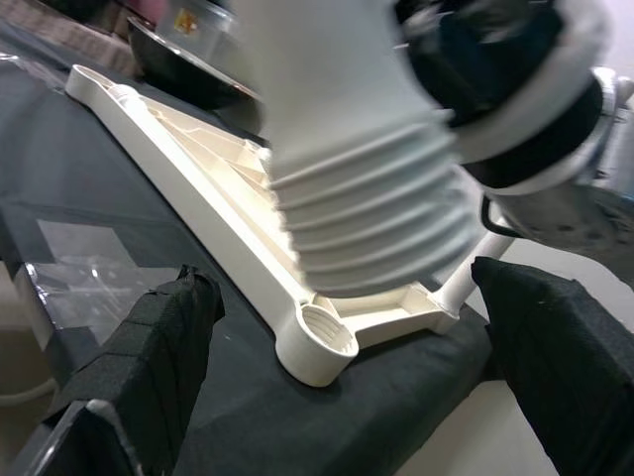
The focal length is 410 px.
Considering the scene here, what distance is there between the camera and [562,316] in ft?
0.243

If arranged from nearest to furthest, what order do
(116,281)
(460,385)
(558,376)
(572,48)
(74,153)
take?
1. (558,376)
2. (572,48)
3. (116,281)
4. (74,153)
5. (460,385)

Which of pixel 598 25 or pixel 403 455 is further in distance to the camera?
pixel 403 455

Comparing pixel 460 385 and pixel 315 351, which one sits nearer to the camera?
pixel 315 351

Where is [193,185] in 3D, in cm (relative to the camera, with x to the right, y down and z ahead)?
(-13.2, -5.5, 41.5)

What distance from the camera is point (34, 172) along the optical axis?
1.086 ft

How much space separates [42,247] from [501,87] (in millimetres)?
281

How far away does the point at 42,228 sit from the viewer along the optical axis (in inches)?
10.91

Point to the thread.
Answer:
(367, 218)

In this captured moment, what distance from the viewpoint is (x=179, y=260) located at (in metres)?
0.347

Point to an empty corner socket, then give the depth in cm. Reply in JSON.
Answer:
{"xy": [319, 342], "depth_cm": 28.8}

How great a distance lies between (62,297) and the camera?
0.772ft

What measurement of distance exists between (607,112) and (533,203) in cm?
4.1

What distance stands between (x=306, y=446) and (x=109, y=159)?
0.364m

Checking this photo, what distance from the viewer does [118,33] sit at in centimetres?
119.6

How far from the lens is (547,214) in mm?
168

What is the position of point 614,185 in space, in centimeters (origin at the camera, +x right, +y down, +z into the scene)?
(10.9, -2.0, 14.9)

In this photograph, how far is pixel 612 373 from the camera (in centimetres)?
6.3
